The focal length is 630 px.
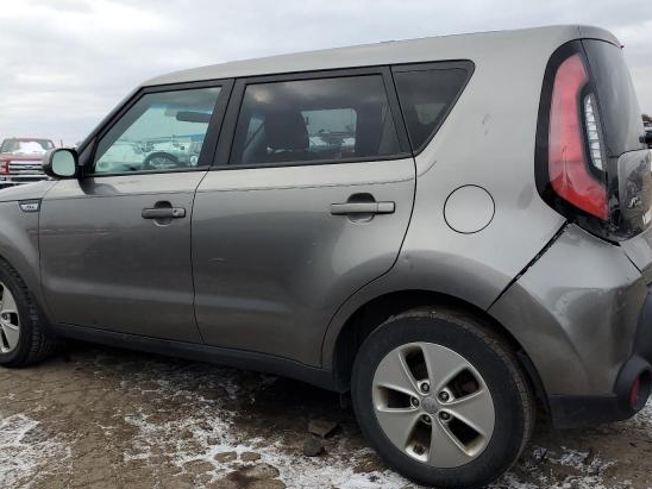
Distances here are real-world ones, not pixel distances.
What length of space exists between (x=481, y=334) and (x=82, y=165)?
7.72 ft

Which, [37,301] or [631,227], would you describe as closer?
[631,227]

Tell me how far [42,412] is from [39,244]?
0.93m

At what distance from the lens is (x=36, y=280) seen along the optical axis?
11.7 ft

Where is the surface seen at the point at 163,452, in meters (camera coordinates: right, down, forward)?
(-0.73, 0.94, 2.79)

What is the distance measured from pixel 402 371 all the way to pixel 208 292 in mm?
1011

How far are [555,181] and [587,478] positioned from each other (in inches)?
49.0

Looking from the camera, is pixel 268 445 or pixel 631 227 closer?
pixel 631 227

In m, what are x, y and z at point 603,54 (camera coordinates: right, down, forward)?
(1.05, -0.72, 2.40)

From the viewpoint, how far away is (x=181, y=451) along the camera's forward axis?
2.79 m

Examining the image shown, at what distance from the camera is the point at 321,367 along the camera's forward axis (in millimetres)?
2664

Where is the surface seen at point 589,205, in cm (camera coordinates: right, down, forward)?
(89, -13, 215)

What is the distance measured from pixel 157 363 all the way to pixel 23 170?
49.7ft

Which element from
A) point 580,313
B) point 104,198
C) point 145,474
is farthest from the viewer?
point 104,198

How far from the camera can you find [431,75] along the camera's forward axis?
2.47 metres

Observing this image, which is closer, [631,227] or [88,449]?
[631,227]

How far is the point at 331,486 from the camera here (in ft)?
8.22

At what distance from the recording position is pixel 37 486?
8.31 ft

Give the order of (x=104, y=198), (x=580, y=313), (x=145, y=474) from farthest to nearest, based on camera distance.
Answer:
(x=104, y=198)
(x=145, y=474)
(x=580, y=313)

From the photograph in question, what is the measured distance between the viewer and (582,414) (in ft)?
7.16

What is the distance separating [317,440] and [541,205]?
4.90 feet

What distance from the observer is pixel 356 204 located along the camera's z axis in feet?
8.11

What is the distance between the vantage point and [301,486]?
8.24 feet
